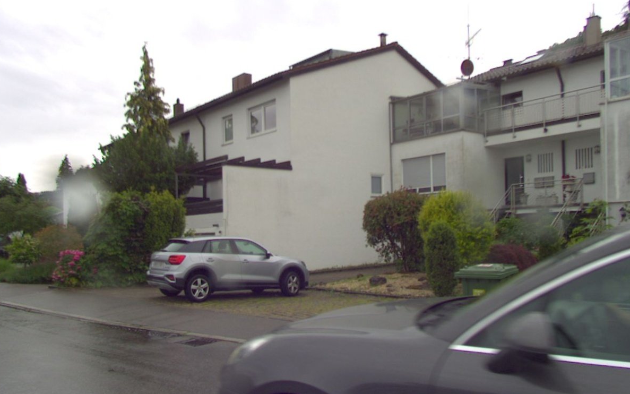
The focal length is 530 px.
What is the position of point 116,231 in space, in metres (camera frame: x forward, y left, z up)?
(15.10, 5.81, -0.96)

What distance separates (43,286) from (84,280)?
8.49ft

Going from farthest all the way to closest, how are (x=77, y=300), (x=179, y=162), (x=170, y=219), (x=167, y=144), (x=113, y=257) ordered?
1. (x=167, y=144)
2. (x=179, y=162)
3. (x=170, y=219)
4. (x=113, y=257)
5. (x=77, y=300)

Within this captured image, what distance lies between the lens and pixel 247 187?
18970mm

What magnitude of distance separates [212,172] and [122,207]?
23.4 ft

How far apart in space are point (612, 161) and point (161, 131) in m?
18.3

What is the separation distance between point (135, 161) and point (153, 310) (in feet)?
38.8

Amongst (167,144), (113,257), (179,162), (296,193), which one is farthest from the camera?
(167,144)

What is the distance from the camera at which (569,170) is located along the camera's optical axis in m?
21.8

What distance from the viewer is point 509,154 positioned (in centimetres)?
2364

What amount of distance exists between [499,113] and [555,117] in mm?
2143

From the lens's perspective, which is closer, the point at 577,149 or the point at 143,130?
the point at 577,149

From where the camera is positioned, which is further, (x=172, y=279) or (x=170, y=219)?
(x=170, y=219)

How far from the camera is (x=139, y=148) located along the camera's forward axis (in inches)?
881

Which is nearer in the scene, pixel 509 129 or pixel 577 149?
pixel 577 149

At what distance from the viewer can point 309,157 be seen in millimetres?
21128

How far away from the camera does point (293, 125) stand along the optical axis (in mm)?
20629

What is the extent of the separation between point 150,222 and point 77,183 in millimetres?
17351

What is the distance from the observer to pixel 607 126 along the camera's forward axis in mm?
17855

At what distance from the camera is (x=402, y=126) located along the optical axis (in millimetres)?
25183

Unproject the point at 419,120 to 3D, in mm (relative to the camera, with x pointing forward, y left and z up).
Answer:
(25951, -4921, 3521)

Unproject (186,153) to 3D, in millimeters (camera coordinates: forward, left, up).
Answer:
(22916, 5618, 1847)

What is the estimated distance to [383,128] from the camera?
2425 centimetres
